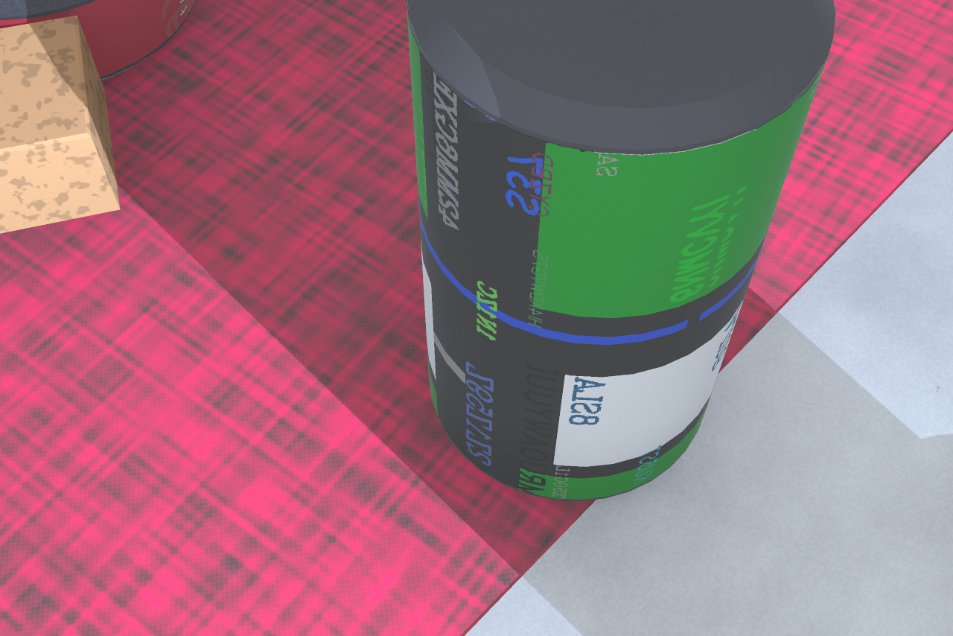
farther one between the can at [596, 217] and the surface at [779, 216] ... the surface at [779, 216]
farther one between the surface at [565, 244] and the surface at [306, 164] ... the surface at [306, 164]
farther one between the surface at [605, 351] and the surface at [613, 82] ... the surface at [605, 351]
